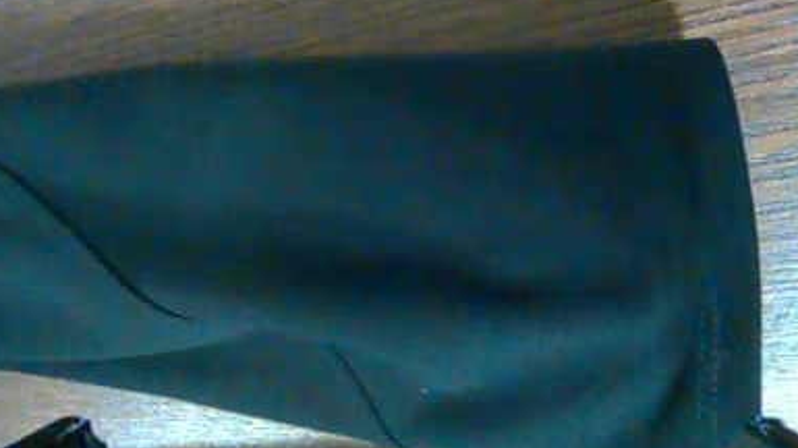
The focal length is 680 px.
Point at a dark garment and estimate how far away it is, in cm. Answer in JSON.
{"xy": [399, 252], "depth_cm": 14.7}
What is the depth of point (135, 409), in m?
0.19
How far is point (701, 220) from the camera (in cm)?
12.9
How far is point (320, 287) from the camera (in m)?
0.15
